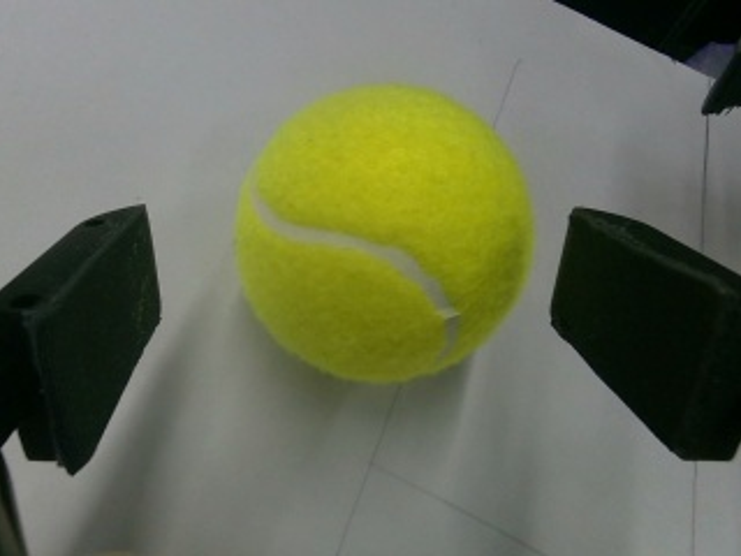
Prompt: In the real world, how wide is the tennis ball @ (x=385, y=232) in centimetres?
Response: About 5.9 centimetres

Prompt: what is distance of the tennis ball @ (x=385, y=232) to the camera
Use centimetres.
Response: About 8.7 centimetres

